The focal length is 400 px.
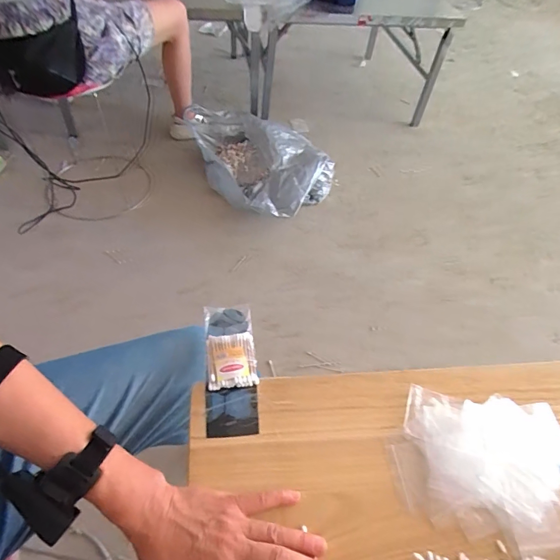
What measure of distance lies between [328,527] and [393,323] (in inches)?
32.34

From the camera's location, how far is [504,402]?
480 mm

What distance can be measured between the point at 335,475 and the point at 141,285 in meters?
0.90

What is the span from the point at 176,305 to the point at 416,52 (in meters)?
1.54

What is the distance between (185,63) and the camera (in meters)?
1.33

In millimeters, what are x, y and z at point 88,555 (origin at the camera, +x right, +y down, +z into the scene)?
(-370, 531, 763)

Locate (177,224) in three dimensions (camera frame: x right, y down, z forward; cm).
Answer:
(-35.1, -19.0, 135.8)

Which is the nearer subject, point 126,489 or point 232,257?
point 126,489

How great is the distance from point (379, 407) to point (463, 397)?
0.11 metres

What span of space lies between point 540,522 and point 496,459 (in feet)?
0.22

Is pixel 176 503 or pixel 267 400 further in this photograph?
pixel 267 400

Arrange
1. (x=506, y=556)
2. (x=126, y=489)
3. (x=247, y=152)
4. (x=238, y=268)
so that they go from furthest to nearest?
(x=247, y=152), (x=238, y=268), (x=506, y=556), (x=126, y=489)

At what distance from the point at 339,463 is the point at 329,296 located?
80.3 cm

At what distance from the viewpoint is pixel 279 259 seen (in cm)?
128.8

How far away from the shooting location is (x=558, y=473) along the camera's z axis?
444 mm

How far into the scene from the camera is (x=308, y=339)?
3.641ft

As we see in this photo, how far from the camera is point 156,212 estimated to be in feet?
4.53

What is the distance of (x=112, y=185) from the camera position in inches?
54.58

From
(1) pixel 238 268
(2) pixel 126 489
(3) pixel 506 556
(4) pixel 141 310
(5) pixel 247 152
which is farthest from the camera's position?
(5) pixel 247 152

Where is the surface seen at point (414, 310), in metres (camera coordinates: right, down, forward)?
(0.406, 0.091, 1.194)

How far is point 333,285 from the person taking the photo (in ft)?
4.08

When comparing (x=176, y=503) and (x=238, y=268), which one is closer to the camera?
(x=176, y=503)

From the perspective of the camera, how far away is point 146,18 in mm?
1099
